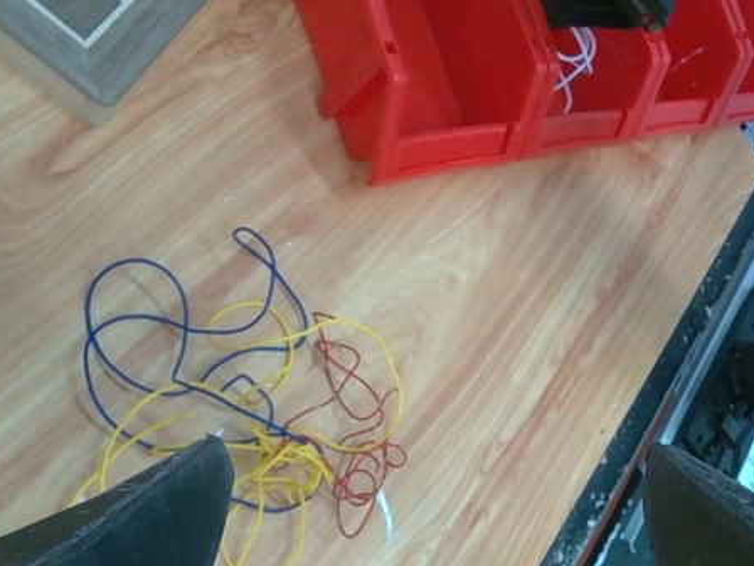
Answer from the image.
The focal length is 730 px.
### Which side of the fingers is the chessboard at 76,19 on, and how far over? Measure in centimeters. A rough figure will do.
left by 17 cm

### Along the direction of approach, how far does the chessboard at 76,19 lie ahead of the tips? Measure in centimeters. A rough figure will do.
about 26 cm

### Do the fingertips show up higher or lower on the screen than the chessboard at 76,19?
lower

